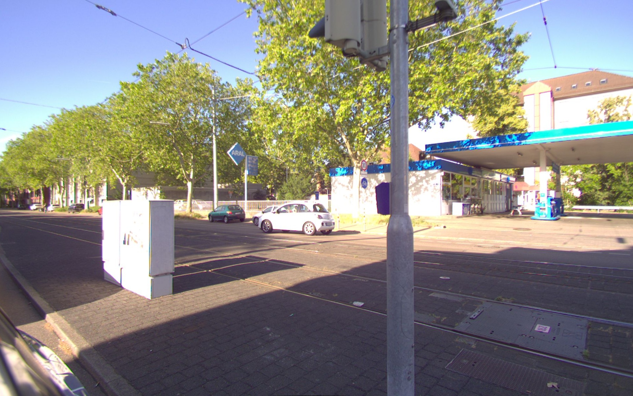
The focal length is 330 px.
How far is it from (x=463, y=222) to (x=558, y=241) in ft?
21.9

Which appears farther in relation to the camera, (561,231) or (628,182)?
(628,182)

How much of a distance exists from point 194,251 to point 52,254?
3935 mm

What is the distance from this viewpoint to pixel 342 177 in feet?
92.7

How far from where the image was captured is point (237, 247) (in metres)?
10.2

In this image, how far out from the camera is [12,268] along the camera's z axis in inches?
291

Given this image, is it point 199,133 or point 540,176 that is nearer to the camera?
point 199,133

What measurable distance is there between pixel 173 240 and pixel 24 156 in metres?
76.2

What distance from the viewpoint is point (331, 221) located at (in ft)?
45.7

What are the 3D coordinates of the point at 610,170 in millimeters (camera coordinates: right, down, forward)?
(37831, -3226, 41651)

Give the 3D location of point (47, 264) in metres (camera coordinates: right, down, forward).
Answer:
(-6.11, 1.53, 7.61)

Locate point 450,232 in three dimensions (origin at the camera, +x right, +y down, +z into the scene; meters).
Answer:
(6.64, 1.65, 15.71)

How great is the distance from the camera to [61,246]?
430 inches

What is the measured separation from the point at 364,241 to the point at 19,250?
36.7 feet

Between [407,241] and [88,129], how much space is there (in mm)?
38720

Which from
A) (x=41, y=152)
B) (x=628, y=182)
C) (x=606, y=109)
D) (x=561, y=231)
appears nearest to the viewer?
(x=561, y=231)

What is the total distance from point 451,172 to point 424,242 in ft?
46.2

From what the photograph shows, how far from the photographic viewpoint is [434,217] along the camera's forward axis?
22230 millimetres

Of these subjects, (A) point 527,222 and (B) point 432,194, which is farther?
(B) point 432,194

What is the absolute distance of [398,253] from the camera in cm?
868

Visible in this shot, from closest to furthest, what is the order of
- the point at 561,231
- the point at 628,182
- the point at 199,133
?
the point at 561,231 < the point at 199,133 < the point at 628,182

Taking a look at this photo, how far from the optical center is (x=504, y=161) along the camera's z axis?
2782 cm

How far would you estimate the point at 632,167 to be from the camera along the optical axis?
36273mm
